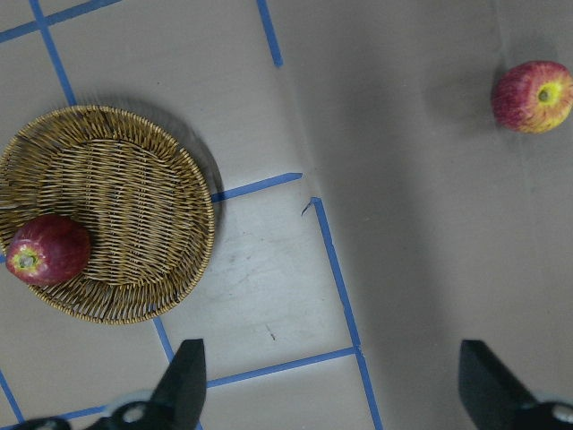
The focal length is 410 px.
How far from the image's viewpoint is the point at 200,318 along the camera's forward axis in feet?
1.682

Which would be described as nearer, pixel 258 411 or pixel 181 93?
pixel 181 93

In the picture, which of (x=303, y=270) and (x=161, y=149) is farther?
(x=303, y=270)

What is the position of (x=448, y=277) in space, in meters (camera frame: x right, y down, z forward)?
(0.191, 0.076, 0.501)

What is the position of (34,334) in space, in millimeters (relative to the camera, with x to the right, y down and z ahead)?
(-322, 151, 518)

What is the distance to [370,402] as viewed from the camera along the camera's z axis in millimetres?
538

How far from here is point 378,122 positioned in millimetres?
462

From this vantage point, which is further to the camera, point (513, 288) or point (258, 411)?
point (258, 411)

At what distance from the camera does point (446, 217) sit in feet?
1.592

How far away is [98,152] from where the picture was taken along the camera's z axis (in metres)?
0.456

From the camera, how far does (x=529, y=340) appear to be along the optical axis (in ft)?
1.705

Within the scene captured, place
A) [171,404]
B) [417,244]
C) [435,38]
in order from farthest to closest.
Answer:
[417,244] > [435,38] > [171,404]

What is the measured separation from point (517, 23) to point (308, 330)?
1.380 ft

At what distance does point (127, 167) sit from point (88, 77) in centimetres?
10.6

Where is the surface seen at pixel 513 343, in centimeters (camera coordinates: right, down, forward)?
(28.1, 16.3, 52.0)

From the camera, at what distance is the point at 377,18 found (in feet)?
1.445

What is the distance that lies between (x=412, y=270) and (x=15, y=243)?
1.420 feet

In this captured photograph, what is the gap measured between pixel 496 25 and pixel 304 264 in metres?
0.338

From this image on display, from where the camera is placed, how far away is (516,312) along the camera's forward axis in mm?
511

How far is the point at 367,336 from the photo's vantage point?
1.698ft

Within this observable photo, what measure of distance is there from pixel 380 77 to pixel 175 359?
39.9 cm

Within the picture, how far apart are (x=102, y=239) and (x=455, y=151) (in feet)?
1.375

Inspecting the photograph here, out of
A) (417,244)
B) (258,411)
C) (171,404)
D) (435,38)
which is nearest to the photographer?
(171,404)
